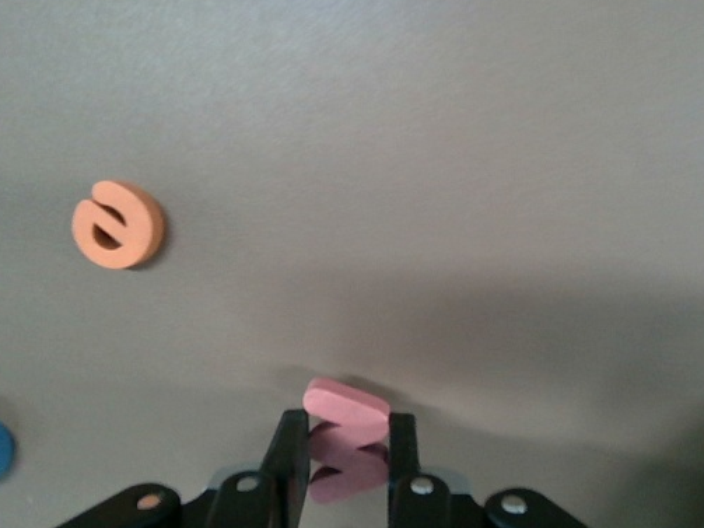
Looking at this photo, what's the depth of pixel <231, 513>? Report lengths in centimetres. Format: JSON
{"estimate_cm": 11.2}
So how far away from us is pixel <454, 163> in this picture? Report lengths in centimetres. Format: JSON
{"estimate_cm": 15.9}
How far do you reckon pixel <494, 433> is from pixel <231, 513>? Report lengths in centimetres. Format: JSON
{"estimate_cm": 9.1}
